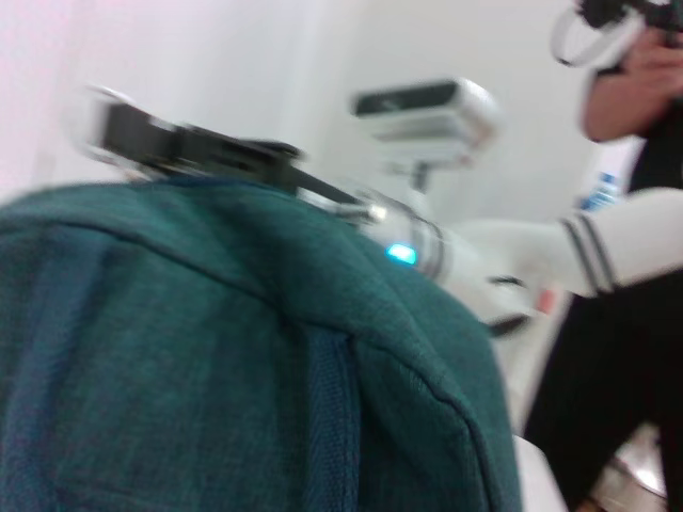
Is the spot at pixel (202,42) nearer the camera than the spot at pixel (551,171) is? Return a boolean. true
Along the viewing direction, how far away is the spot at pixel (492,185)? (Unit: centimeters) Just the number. 132
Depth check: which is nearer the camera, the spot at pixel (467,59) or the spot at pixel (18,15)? spot at pixel (18,15)
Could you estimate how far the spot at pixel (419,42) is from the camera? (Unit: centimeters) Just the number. 129
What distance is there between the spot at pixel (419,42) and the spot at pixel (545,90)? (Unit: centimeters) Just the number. 26
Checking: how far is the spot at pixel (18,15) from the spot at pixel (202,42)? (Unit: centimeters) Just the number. 30
